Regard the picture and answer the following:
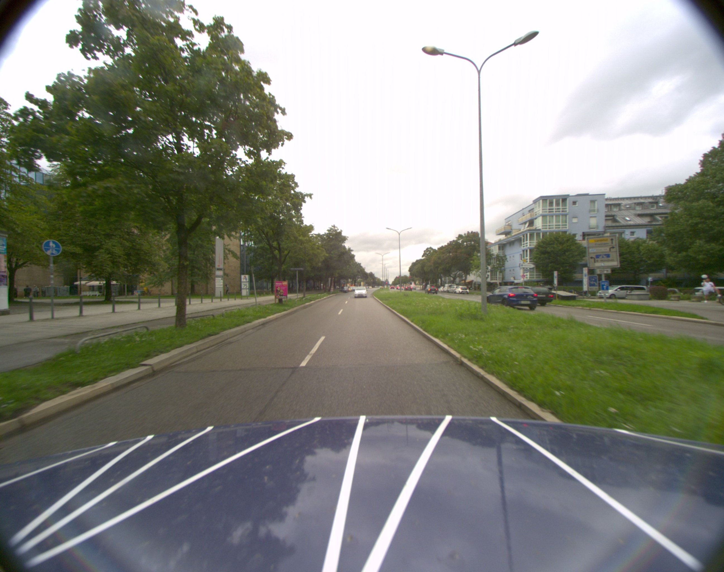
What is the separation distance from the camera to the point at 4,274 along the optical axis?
12.4 metres

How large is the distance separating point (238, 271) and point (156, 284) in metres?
18.3

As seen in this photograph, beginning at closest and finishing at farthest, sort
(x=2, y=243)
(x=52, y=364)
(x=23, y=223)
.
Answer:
(x=52, y=364) → (x=2, y=243) → (x=23, y=223)

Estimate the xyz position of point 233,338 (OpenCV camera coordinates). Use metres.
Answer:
(-4.27, 1.64, 8.36)

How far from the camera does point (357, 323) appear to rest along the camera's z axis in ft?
37.1

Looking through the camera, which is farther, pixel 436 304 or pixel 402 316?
pixel 436 304

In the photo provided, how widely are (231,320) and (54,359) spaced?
18.7ft

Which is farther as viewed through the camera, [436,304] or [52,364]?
[436,304]

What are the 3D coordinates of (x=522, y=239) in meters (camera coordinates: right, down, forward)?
(30.23, -9.36, 48.24)

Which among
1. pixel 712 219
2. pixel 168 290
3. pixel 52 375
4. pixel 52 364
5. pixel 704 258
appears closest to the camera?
pixel 52 375

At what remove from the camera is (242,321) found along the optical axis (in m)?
10.9

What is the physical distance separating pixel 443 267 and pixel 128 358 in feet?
202

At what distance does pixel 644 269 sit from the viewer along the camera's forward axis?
37316mm

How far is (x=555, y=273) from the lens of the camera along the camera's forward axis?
36.3m

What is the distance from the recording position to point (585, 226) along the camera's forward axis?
42883mm

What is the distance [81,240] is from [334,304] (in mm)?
20026

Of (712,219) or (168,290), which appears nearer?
(712,219)

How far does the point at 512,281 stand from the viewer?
49082 mm

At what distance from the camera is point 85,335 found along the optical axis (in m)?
7.79

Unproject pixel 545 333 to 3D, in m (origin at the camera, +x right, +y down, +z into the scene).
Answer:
(5.31, 1.30, 7.41)

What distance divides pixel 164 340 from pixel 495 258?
6200 centimetres

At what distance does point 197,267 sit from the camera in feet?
114

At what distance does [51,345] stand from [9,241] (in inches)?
525
